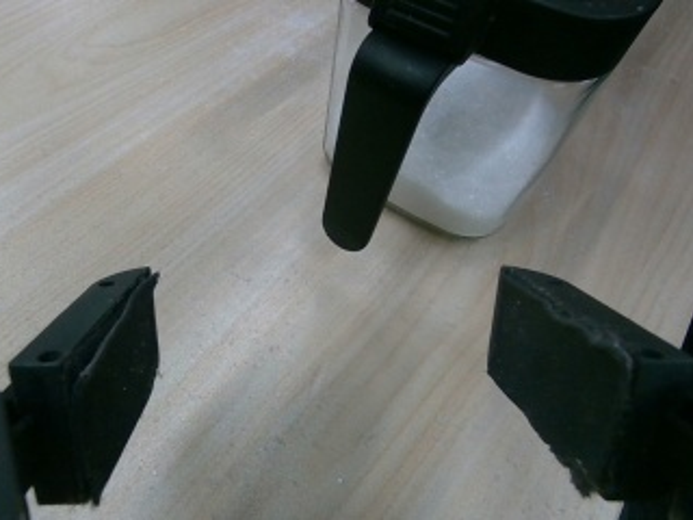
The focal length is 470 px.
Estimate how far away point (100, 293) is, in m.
0.083
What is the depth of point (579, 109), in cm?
12.1
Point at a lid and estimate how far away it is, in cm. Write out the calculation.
Pixel: (559, 40)
Endpoints: (484, 40), (633, 40)
Apparent size = 633 - 484 = 149 px
Actual size ≈ 3.2 cm
Depth = focal length * actual size / apparent size = 470 * 3.2 / 149 = 10.1 cm
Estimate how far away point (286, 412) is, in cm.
13.0
